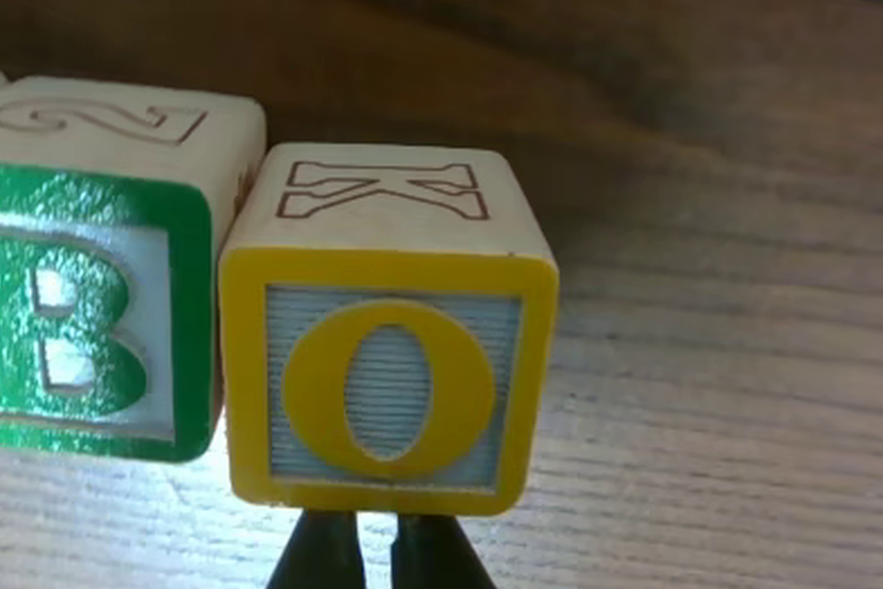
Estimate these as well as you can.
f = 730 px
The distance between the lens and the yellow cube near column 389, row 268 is 2.5 inches.
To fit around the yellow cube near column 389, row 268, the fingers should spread 1.1 inches.
